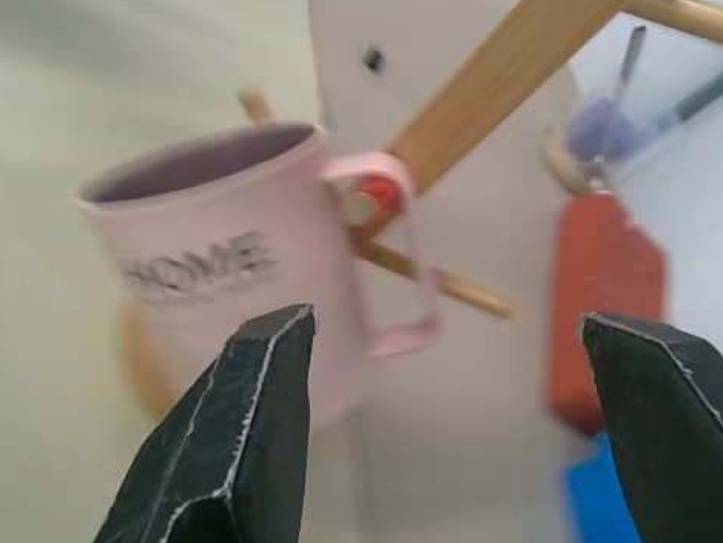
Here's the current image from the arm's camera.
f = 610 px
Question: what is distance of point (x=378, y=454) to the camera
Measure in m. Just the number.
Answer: 0.342

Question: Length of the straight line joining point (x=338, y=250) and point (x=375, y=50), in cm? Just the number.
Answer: 37.2

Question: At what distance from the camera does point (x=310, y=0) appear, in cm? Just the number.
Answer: 52.2

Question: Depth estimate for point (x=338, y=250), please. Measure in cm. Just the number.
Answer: 21.2

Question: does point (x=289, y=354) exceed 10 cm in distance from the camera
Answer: nope

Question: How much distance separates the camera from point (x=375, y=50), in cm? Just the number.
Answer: 53.3

